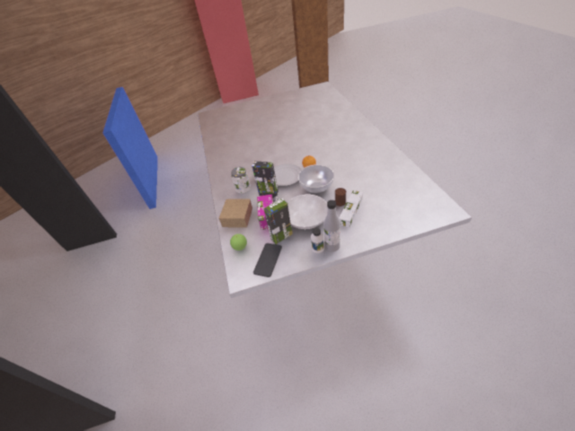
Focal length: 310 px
Now determine: the plate near x=287, y=174 or the phone near x=267, y=259, which is farther from the camera? Answer in JSON.
=> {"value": "plate"}
The spot at x=353, y=172 and the bowl near x=316, y=178: distance? Use metres. Answer in JSON.
=> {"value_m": 0.18}
The bottle near x=331, y=227 or the bowl near x=316, y=178: which one is farther away from the camera? Answer in JSON.
=> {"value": "bowl"}
How far away does the spot at x=230, y=321 sit from the point where this was shot? Use metres. Answer in JSON.
=> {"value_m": 1.74}
how far is the plate near x=287, y=174 from the phone near x=267, y=259 in real life
Use metres. Answer in JSON.
=> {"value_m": 0.53}
What's the z-distance of the spot at x=330, y=230 from the camera? Use metres. Answer in JSON.
=> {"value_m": 1.08}
Looking at this photo, what's the depth of the spot at x=231, y=222? Use metres. Answer in JSON.
=> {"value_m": 1.30}
When you look at this photo, can you tell me which of the two, the spot at x=220, y=258 or the spot at x=247, y=182, is positioned farther away from the camera that took it? Answer in JSON.
=> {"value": "spot at x=220, y=258"}
